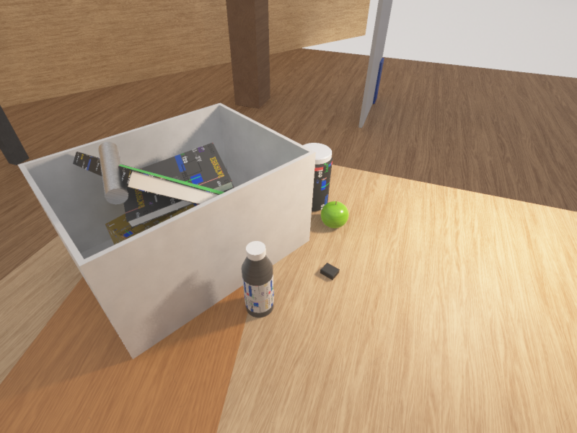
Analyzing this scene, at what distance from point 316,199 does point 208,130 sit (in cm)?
29.4

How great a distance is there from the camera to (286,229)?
26.07 inches

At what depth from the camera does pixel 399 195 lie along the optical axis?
2.885 feet

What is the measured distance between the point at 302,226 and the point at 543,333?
46.1cm

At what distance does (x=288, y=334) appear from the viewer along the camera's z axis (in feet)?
1.882

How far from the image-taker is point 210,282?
579mm

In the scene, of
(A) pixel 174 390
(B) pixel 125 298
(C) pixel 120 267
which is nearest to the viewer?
(C) pixel 120 267

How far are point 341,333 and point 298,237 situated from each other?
21.6 centimetres

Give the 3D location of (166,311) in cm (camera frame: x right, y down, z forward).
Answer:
(-19.4, 15.0, 53.6)

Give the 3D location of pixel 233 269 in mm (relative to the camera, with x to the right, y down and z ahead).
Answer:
(-99, 95, 605)

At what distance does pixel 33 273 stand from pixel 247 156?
0.489m

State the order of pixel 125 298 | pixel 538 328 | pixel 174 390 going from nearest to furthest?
1. pixel 125 298
2. pixel 174 390
3. pixel 538 328

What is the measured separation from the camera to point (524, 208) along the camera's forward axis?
2.771 ft

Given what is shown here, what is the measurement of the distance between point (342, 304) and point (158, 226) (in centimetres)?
35.3

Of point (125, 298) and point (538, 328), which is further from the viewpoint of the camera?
point (538, 328)

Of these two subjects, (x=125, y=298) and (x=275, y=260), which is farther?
(x=275, y=260)

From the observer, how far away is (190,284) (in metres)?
0.545

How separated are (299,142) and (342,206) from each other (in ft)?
6.572

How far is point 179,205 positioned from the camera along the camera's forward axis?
0.597 metres

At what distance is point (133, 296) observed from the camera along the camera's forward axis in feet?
1.557

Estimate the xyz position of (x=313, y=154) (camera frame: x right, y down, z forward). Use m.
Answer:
(0.044, -0.110, 0.605)

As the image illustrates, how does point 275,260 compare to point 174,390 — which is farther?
point 275,260

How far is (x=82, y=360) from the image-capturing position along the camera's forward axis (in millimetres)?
534
